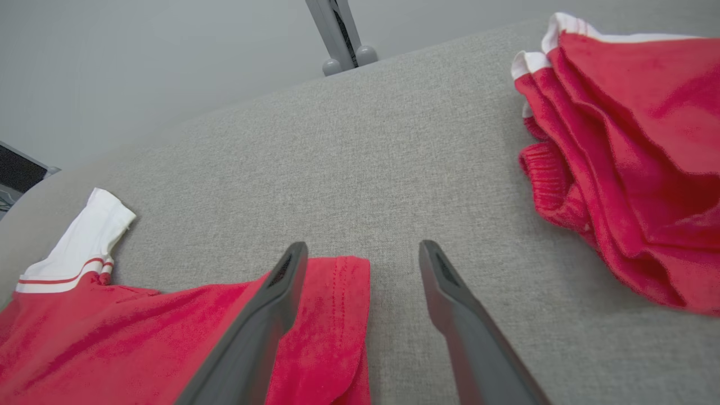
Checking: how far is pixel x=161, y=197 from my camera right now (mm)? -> 274 millimetres
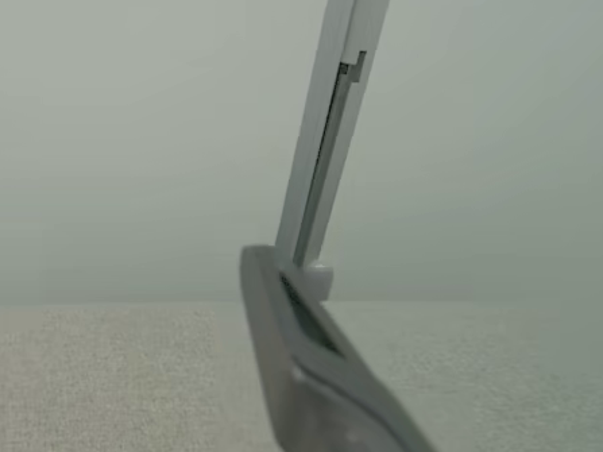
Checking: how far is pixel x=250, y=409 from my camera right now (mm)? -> 399 millimetres
